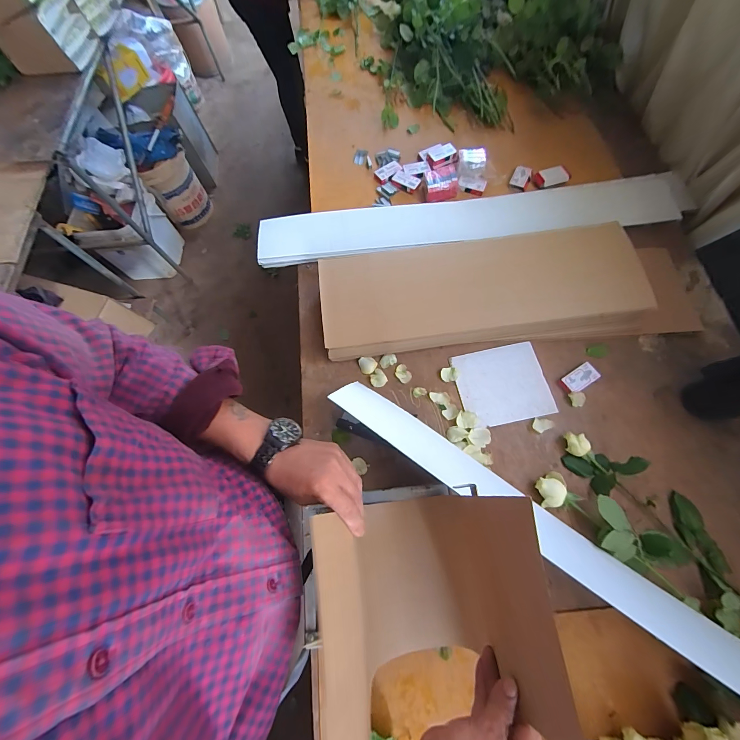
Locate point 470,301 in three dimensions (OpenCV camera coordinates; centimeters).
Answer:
(20.5, -13.9, 64.0)

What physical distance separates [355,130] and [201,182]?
3.821ft

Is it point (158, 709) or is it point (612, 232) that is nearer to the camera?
point (158, 709)

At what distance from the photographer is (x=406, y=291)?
2.171 feet

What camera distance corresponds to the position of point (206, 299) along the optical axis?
150.1cm

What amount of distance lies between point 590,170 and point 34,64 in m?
1.643

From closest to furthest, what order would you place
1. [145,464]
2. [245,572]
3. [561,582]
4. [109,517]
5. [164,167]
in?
[109,517], [145,464], [245,572], [561,582], [164,167]

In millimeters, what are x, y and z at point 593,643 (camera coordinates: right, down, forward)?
(345, 423, 486)

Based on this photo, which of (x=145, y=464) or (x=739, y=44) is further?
(x=739, y=44)

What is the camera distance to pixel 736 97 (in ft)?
2.039

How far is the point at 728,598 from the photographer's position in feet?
1.544

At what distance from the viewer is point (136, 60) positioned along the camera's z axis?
1.397m

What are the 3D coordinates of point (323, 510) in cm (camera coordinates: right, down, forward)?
(-8.3, 24.7, 55.4)

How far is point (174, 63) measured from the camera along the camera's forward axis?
5.180 feet

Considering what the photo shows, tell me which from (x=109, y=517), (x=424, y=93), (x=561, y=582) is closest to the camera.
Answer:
(x=109, y=517)

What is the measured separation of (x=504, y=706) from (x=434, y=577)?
0.171 meters

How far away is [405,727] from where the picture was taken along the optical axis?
0.458m

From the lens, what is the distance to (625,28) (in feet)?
2.791

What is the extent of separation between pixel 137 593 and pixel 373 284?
1.965ft

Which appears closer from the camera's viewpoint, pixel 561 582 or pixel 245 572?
pixel 245 572

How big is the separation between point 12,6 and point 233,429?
1.418 meters

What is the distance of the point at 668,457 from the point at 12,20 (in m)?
1.920

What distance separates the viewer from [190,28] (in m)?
1.677
